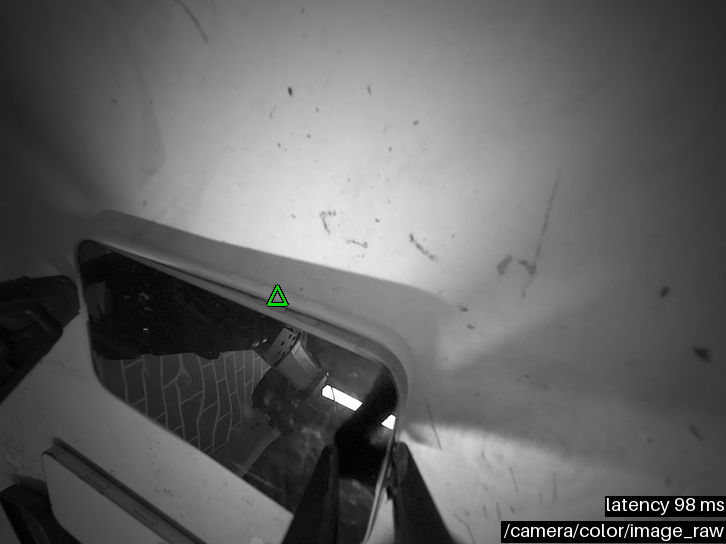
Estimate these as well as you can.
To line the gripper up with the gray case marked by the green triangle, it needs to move 2.9 cm to the left.
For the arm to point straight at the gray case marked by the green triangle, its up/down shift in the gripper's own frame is 3.4 cm up.
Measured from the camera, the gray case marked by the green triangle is 11.1 cm away.
